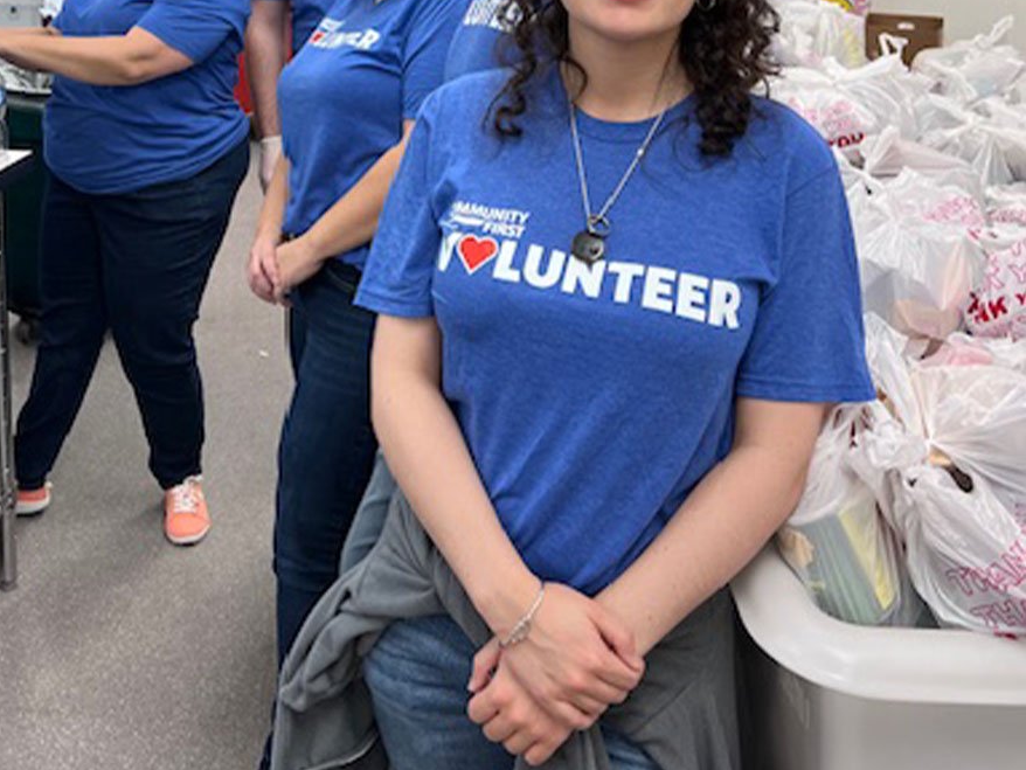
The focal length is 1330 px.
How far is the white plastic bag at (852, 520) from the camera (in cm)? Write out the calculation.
Edges: (838, 409), (904, 627)
Real size ≈ 19.0 cm
Apparent size = √((904 − 838)² + (627 − 409)²) = 228 px
Depth = focal length × real size ÷ apparent size = 1330 × 19.0 ÷ 228 = 110.8 cm
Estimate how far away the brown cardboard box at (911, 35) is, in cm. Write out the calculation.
Edges: (865, 37), (943, 41)
Real size ≈ 37.8 cm
Apparent size = √((943 − 865)² + (41 − 37)²) = 78 px
Depth = focal length × real size ÷ apparent size = 1330 × 37.8 ÷ 78 = 644.5 cm
